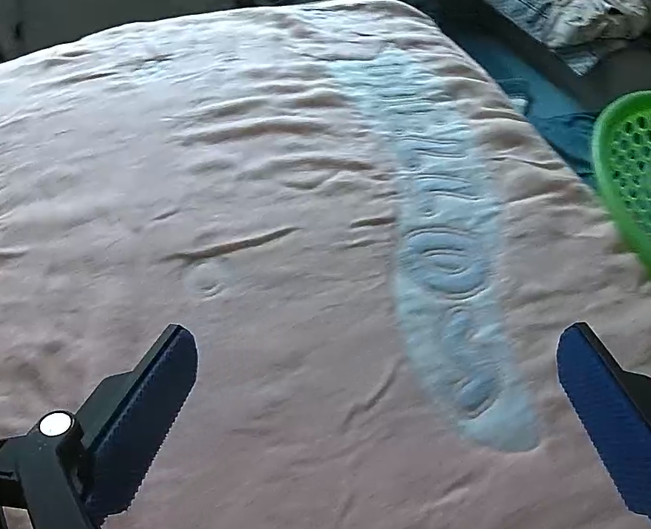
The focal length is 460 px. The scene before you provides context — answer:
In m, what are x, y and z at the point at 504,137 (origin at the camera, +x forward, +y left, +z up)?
(0.349, -0.148, 0.103)

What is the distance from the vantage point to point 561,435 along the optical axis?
0.668ft

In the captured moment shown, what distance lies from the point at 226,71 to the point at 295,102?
0.308 ft

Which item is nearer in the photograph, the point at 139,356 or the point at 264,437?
the point at 264,437

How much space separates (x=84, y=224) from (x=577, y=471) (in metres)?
0.338

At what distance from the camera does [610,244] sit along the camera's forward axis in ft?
0.904

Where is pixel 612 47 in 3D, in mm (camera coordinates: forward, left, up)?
(800, -646, 476)

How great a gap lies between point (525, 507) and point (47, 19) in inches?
51.07

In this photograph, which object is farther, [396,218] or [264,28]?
[264,28]

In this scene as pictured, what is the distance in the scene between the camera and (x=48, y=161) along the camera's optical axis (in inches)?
13.14

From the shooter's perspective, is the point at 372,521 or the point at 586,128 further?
the point at 586,128

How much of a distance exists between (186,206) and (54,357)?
13.5 centimetres

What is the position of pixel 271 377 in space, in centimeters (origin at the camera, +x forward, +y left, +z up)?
(23.0, 2.8, -5.8)

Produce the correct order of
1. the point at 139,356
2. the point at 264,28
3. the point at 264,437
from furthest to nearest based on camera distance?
the point at 264,28
the point at 139,356
the point at 264,437

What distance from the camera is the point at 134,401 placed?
86 mm

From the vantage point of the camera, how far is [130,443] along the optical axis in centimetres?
8.2

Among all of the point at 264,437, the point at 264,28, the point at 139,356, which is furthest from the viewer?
the point at 264,28

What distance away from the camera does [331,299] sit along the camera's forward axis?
0.260 meters

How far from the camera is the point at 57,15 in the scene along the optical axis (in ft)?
2.915

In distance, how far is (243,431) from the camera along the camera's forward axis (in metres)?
0.212

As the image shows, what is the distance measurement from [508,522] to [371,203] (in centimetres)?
21.5

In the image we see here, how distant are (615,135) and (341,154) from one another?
0.256m

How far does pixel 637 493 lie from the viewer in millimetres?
65
